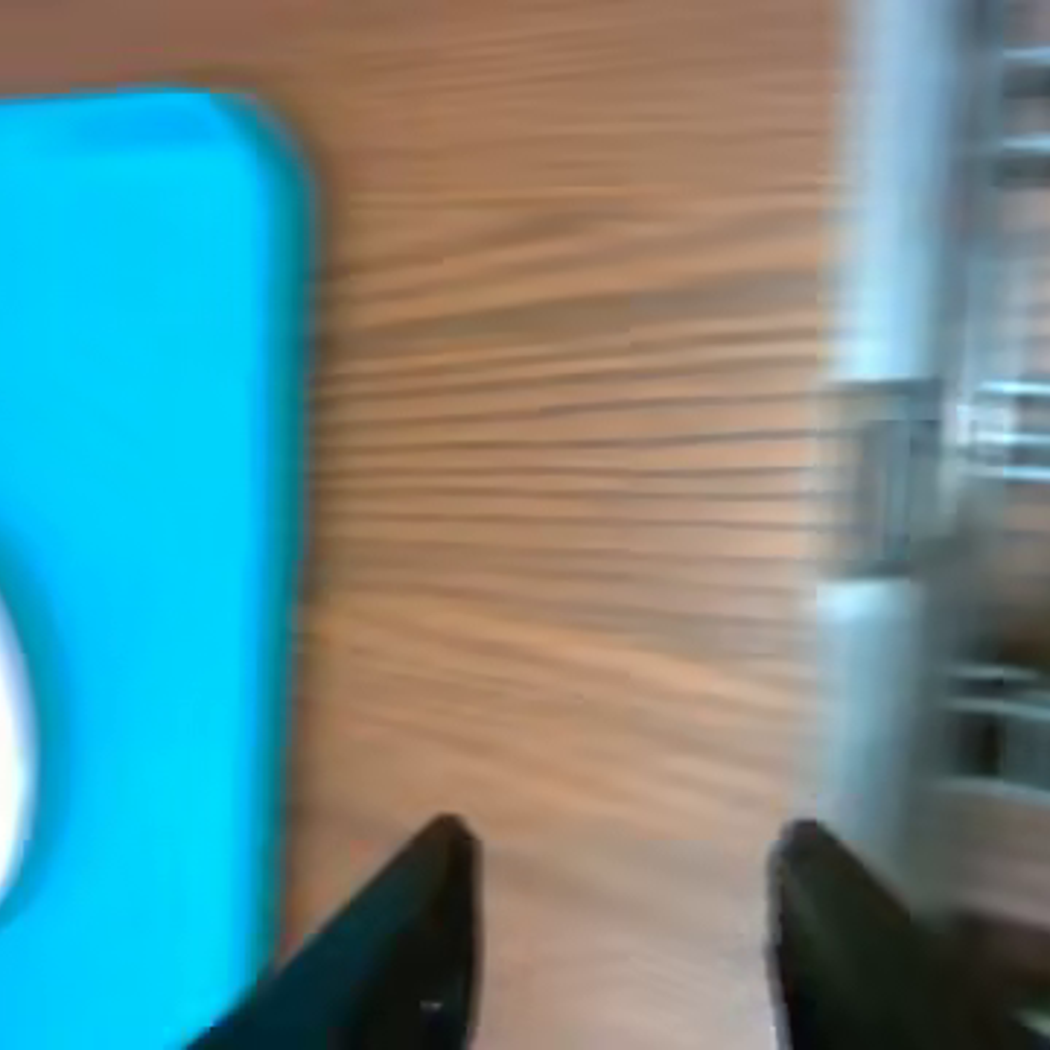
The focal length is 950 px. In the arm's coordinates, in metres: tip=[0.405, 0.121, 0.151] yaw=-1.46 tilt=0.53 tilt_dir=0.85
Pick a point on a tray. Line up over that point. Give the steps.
Tray: at (21, 293)
Going straight down, the gripper lands at: (855, 633)
Error right in the picture ≈ -0.319 m
Error up in the picture ≈ 0.110 m
Picture right, in the arm's axes = (cos(yaw), sin(yaw)) = (cos(-1.46), sin(-1.46)) = (0.111, -0.994)
Picture up, in the arm's axes = (-sin(yaw), cos(yaw)) = (0.994, 0.111)
Move = error right × picture right + error up × picture up = -0.319 × (0.111, -0.994) + 0.110 × (0.994, 0.111) = (0.074, 0.329) m
Target = tip + move = (0.405, 0.121) + (0.074, 0.329) = (0.479, 0.450) m
Distance to move = √(0.074² + 0.329²) = 0.337 m
Lined up to begin with (within 0.02 m)? 0.337 ≥ 0.02, so no
